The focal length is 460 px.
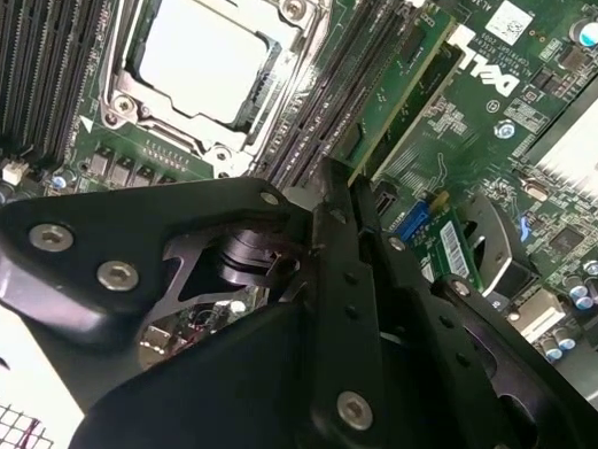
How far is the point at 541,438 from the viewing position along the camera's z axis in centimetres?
9.1

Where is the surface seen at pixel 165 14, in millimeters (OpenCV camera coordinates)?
(-50, -79, 169)

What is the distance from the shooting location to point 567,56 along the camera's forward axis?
6.42 inches

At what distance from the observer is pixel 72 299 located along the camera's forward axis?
0.067m

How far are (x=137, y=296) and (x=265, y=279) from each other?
45 millimetres

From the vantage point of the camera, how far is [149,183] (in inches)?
8.44

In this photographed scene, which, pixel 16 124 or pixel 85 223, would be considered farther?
pixel 16 124

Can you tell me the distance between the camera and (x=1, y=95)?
0.658ft

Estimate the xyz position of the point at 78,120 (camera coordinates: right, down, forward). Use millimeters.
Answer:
(-100, -48, 206)

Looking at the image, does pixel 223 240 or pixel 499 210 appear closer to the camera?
pixel 223 240

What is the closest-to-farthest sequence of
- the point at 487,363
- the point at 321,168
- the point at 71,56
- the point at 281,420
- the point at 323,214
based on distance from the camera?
the point at 281,420
the point at 487,363
the point at 323,214
the point at 321,168
the point at 71,56

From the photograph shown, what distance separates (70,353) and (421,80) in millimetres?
142

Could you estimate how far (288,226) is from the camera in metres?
0.124

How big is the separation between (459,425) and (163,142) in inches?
6.92

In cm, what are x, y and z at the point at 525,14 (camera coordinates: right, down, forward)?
(8.2, -7.6, 16.0)

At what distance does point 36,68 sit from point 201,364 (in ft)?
0.596

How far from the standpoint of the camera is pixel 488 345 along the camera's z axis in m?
0.107

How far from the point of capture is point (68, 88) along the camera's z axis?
0.639ft

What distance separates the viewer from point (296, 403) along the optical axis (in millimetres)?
69

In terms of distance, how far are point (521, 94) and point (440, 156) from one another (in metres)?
0.040

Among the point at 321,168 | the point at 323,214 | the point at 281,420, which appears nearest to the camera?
the point at 281,420

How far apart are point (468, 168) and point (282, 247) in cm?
11.4

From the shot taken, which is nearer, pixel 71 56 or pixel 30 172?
pixel 71 56
